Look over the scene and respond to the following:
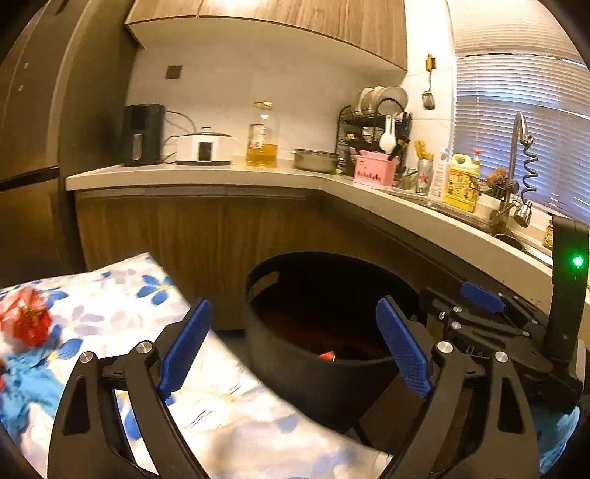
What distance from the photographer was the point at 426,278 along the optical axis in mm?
405

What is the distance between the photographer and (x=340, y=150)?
136.5 cm

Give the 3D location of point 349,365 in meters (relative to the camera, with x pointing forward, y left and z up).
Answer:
(0.155, -0.044, -0.097)

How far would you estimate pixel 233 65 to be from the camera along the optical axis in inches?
38.84

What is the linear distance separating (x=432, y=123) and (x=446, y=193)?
403 millimetres

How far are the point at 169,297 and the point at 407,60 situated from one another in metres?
1.58

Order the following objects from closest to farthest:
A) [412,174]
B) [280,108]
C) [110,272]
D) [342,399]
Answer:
[342,399]
[110,272]
[412,174]
[280,108]

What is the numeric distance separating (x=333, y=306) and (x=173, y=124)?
1212 millimetres

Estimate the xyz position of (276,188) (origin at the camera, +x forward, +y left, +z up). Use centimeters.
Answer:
(79.1, 6.2, 18.8)

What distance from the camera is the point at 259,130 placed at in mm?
990

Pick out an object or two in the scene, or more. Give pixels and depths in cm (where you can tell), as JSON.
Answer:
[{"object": "flowered cloth", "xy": [110, 295], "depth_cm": 28.4}, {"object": "crumpled red wrapper", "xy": [27, 325]}]

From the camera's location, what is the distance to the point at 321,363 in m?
0.16

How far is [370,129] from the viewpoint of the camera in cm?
103.1

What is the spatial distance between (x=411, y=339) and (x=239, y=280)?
0.85 metres

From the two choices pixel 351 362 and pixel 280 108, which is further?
pixel 280 108

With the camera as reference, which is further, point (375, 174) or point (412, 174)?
point (412, 174)

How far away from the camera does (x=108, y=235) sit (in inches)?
24.93

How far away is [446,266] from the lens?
360 millimetres
